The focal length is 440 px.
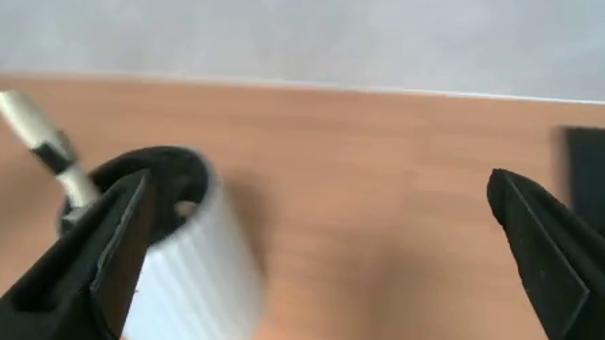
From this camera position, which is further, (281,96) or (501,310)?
(281,96)

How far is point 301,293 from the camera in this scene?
1.848 feet

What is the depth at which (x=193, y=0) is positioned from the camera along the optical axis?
83.3 cm

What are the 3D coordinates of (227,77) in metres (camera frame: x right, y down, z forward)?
(-0.157, -0.190, 0.922)

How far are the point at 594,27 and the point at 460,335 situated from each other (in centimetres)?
50.5

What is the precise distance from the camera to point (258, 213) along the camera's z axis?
0.689m

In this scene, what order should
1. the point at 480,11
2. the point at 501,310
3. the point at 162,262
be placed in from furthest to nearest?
1. the point at 480,11
2. the point at 501,310
3. the point at 162,262

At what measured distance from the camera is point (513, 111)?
0.741 meters

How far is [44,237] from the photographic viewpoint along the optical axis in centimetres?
71.3

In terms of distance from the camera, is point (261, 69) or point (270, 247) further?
point (261, 69)

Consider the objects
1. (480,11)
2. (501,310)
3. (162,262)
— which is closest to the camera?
(162,262)

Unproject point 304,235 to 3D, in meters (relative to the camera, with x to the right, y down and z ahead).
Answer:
(0.002, 0.095, 0.641)

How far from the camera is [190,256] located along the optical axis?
1.249ft

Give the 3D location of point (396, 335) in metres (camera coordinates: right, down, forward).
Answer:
(0.108, 0.190, 0.500)

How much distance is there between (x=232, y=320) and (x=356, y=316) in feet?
0.506

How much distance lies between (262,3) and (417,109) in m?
0.330

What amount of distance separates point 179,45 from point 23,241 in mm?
470

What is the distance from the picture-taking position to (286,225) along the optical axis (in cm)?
66.1

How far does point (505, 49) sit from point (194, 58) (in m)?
0.581

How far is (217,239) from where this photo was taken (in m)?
0.410

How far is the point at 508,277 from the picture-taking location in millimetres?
542

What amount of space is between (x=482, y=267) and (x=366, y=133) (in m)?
0.290
